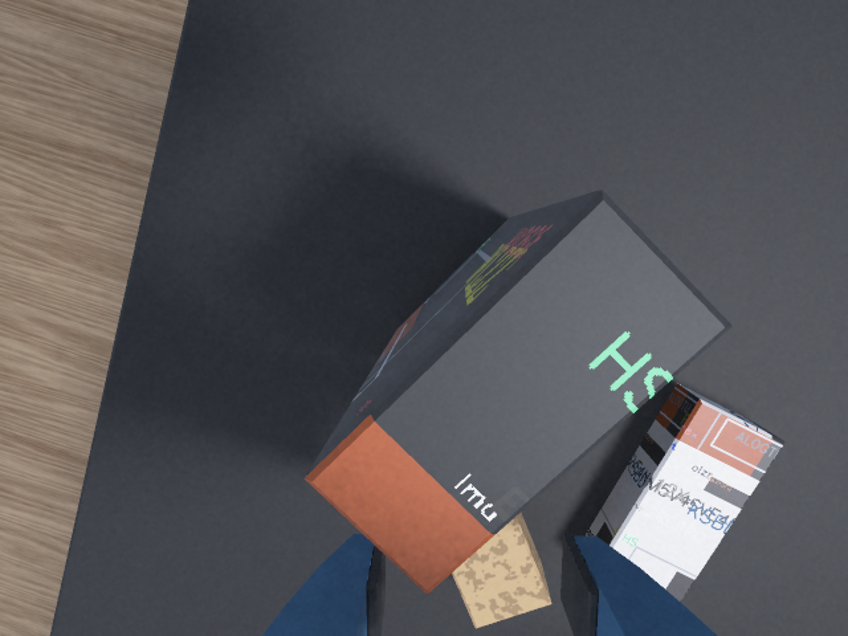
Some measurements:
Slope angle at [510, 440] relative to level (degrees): 0
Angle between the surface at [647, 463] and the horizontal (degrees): 90
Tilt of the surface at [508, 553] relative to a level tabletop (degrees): 0
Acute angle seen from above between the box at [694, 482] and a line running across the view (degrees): 63
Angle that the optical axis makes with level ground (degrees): 81
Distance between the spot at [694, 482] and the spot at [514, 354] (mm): 116
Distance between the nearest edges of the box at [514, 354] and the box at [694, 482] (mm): 49
